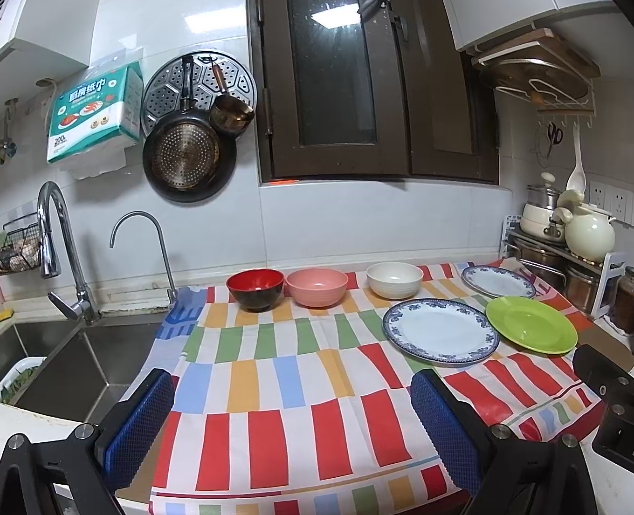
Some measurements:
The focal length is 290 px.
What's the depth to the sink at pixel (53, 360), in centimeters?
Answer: about 40.0 centimeters
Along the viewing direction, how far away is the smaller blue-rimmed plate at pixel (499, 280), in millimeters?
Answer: about 658 millimeters
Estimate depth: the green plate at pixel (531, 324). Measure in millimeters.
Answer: about 450 millimeters
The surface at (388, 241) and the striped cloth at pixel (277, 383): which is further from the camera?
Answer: the surface at (388, 241)
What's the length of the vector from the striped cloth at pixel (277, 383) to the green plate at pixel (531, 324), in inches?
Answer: about 19.8 inches
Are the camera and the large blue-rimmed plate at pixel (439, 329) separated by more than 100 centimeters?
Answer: no
